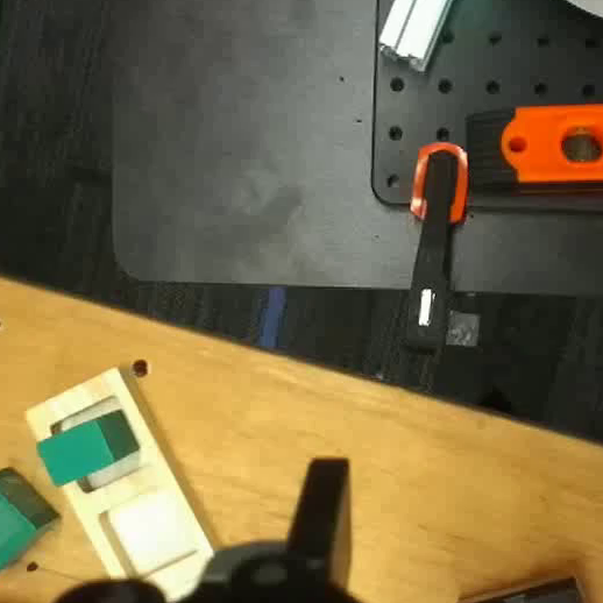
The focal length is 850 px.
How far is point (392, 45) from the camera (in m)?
0.428
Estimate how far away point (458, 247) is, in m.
0.440
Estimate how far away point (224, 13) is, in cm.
44.7
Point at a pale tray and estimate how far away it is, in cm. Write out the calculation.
Location: (150, 531)
Edges: (76, 517), (171, 470)
Apparent span = √((171 − 76)² + (517 − 470)²) = 106 px
Actual span ≈ 5.6 cm
Depth = focal length × actual span ÷ apparent span = 850 × 5.6 ÷ 106 = 44.9 cm
